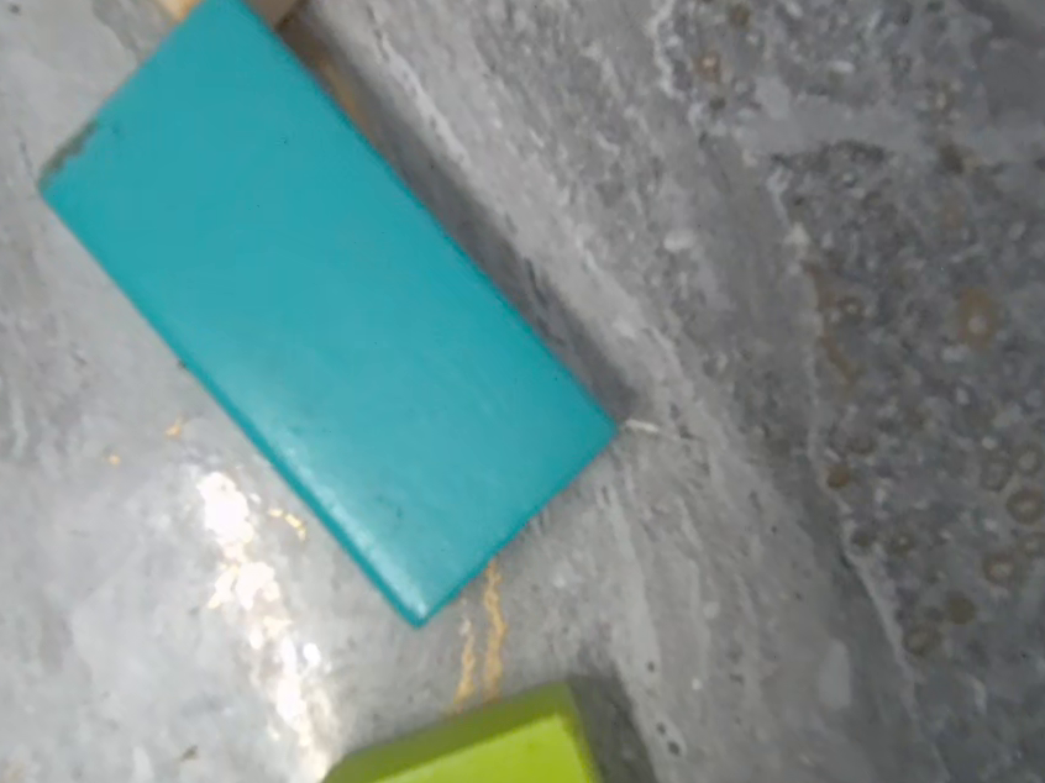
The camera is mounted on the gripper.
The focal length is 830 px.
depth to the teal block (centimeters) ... 8.5
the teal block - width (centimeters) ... 2.8
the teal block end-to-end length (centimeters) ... 5.9
